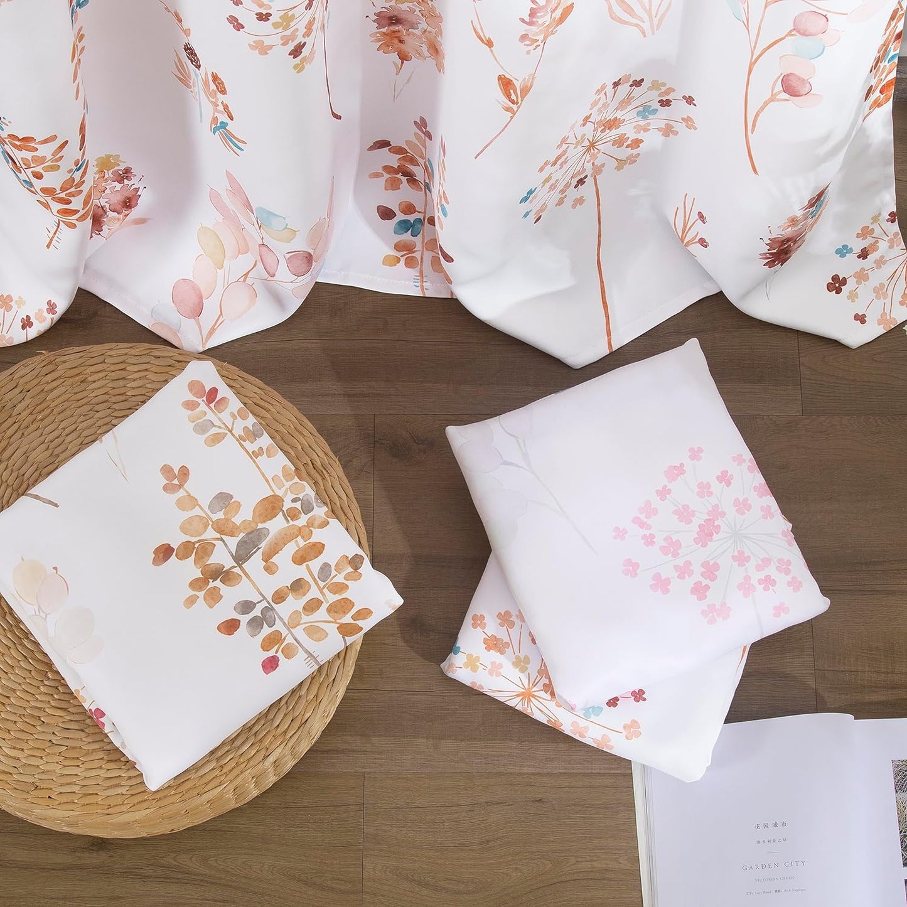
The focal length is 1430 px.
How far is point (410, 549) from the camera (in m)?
1.267
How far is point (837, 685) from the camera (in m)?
1.258
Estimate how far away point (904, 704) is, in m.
1.255
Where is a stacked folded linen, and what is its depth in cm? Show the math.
Location: (625, 562)
Edges: (617, 369), (639, 761)
Size in the image = √((639 − 617)² + (761 − 369)²) = 393 px
Physical size ≈ 32.0 cm
Distance = focal length × physical size / size in the image = 1430 × 32.0 / 393 = 116.4 cm
